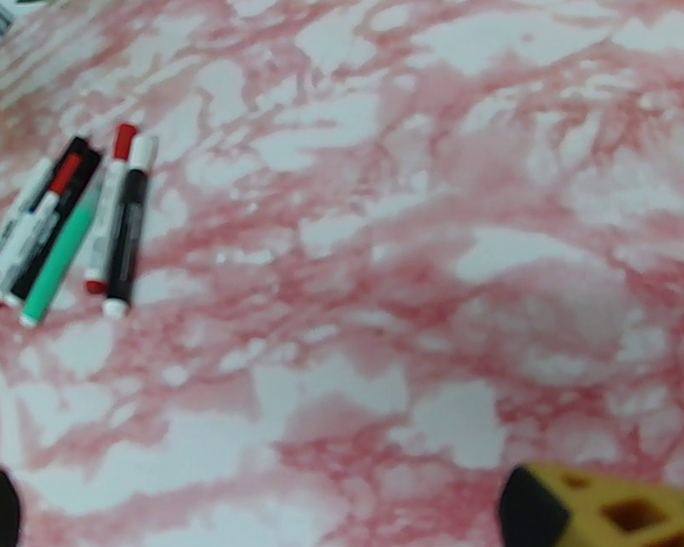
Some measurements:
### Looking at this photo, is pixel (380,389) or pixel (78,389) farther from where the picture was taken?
pixel (78,389)

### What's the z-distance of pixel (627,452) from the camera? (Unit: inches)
8.3

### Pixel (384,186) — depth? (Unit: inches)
12.4

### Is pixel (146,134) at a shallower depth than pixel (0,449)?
nope

